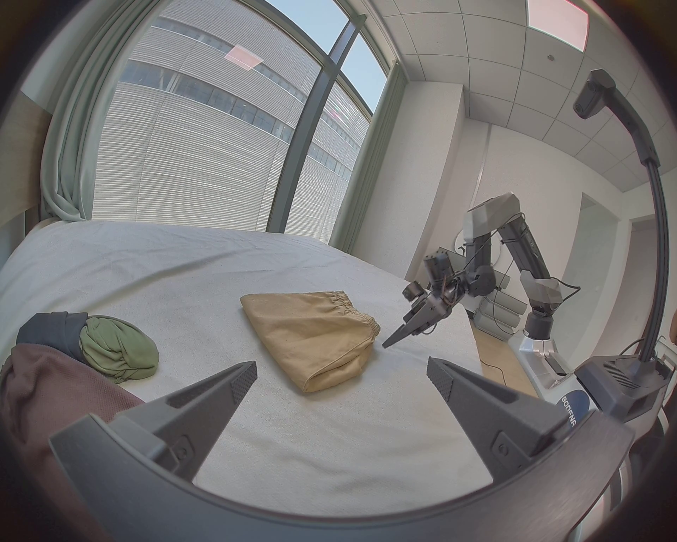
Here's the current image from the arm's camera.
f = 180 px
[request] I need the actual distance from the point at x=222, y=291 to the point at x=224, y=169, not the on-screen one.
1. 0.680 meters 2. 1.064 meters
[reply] 2.
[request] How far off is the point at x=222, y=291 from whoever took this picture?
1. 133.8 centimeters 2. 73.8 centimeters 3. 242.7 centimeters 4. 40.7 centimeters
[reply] 4.
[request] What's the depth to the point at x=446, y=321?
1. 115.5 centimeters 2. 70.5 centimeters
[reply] 2.
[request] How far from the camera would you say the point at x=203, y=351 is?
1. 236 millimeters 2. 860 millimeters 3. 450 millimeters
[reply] 1.
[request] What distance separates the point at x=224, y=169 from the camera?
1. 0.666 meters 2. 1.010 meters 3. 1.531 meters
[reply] 2.
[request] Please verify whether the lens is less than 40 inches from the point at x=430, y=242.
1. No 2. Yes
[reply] 1.
